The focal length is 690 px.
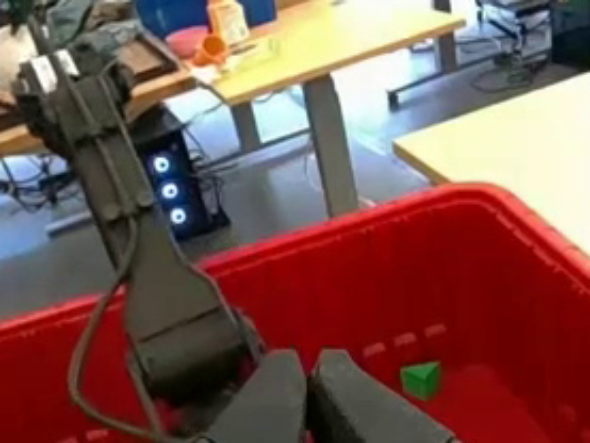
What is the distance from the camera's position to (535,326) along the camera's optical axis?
1.732ft

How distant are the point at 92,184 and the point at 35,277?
8.339ft

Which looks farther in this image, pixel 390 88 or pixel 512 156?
pixel 390 88

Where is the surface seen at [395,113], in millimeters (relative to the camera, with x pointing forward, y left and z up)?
(3495, -487, 526)

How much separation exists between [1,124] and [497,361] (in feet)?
6.62

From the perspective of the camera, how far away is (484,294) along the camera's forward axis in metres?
0.59

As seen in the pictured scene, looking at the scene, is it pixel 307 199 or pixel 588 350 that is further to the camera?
pixel 307 199

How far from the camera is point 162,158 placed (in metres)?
2.64

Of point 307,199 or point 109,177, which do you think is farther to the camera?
point 307,199

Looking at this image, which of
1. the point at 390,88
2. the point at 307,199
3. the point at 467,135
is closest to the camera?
the point at 467,135

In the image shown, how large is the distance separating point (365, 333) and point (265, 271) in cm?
10.9

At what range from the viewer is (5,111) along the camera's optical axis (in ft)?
7.47

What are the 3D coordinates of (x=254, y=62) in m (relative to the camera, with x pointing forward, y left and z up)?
(2.097, 0.125, 0.472)

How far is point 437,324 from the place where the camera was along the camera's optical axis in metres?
0.61

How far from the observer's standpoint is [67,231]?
3.13 m

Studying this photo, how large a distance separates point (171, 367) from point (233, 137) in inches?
122.13

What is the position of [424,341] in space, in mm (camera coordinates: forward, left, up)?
(612, -113, -106)

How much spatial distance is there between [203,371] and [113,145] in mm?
166

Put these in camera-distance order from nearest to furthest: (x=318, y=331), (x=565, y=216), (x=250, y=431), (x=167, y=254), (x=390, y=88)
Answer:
(x=250, y=431)
(x=167, y=254)
(x=318, y=331)
(x=565, y=216)
(x=390, y=88)

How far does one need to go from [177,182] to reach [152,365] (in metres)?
2.33

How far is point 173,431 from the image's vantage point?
41.5 centimetres

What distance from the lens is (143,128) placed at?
2.63 meters

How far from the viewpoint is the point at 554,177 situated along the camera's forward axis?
0.93 metres
